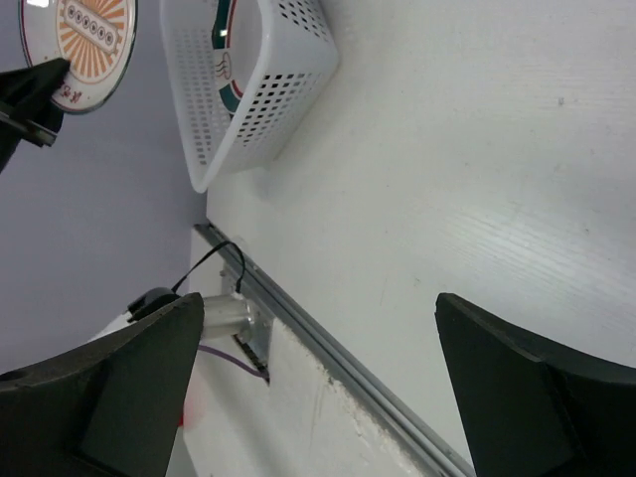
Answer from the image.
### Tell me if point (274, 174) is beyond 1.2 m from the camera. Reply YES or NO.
NO.

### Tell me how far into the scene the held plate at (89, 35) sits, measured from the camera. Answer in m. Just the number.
0.410

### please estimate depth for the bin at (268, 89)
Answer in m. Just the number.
0.365

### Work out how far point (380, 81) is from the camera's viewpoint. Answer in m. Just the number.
0.354

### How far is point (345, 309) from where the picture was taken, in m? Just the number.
0.418

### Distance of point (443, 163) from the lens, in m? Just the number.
0.302

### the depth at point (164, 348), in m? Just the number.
0.112

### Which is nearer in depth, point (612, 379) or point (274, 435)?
point (612, 379)

